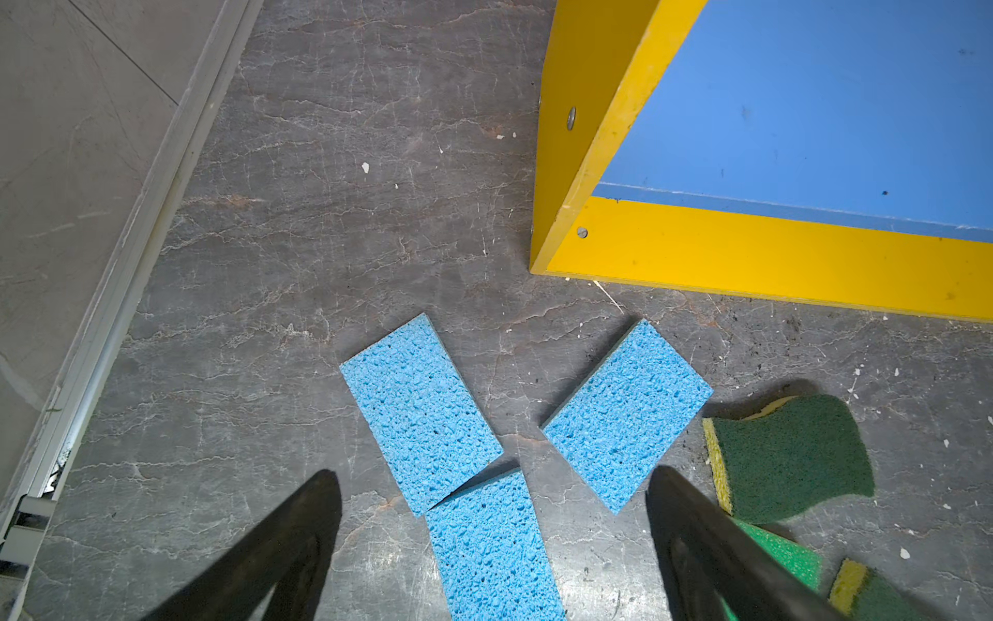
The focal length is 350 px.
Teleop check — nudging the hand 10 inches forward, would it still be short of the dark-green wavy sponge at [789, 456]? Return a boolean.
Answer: False
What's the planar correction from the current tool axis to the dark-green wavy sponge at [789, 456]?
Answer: Shift 8.7 inches right and 5.1 inches down.
